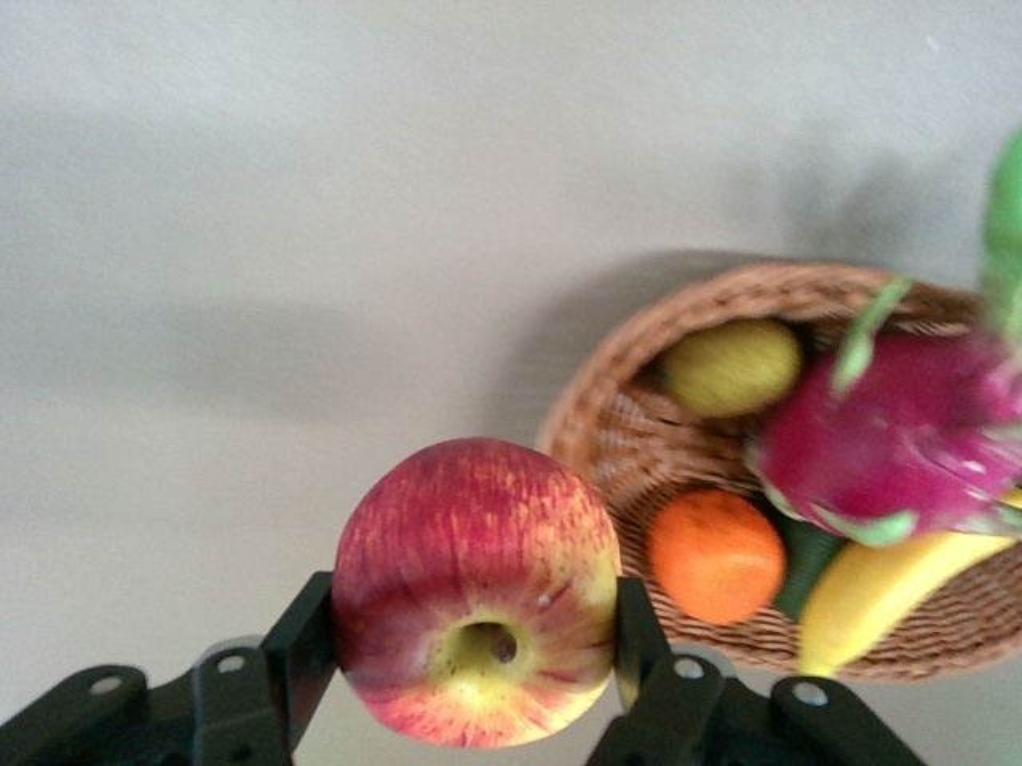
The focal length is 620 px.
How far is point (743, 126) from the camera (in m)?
0.31
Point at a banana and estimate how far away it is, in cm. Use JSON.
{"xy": [867, 591], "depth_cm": 31.5}
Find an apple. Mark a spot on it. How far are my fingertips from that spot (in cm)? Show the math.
Where the fingertips would meet: pixel (477, 623), depth ≈ 16.4 cm
Apple: pixel (476, 570), depth ≈ 12.7 cm
Forward = object depth - fingertip depth = 12.7 - 16.4 = -3.7 cm
Right of the fingertips ≈ 0.2 cm
Down from the fingertips ≈ -2.5 cm
Distance = √(forward² + right² + down²) = √((-3.7)² + 0.2² + (-2.5)²) = 4.5 cm
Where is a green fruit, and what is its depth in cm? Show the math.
Pixel: (732, 367)
Edges: (669, 388), (801, 349)
Apparent size = √((801 - 669)² + (388 - 349)²) = 138 px
Actual size ≈ 6.5 cm
Depth = focal length × actual size / apparent size = 620 × 6.5 / 138 = 29.2 cm
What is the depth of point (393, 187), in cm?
32.4
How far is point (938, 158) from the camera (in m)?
0.32
